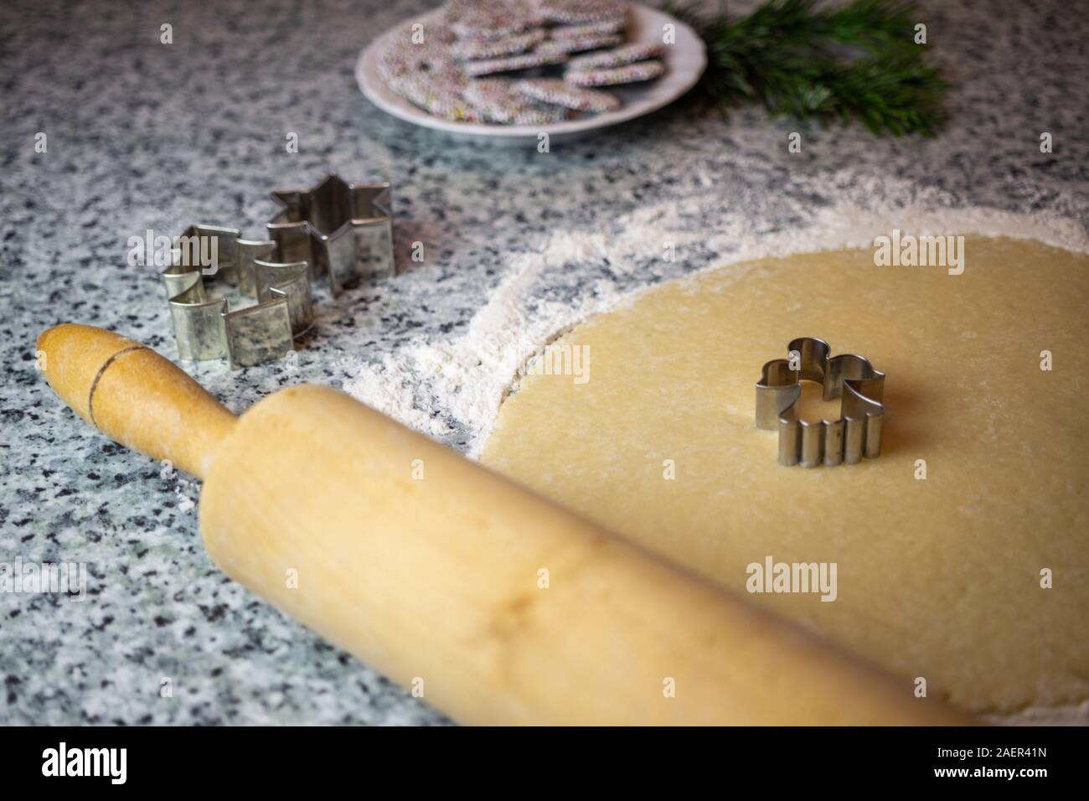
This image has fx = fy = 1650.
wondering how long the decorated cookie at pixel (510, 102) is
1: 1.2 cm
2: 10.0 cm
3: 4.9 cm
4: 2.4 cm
3
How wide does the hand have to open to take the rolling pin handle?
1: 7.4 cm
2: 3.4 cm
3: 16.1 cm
2
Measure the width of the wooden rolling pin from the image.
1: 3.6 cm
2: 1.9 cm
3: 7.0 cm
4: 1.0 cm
3
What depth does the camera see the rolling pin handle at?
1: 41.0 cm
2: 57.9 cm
2
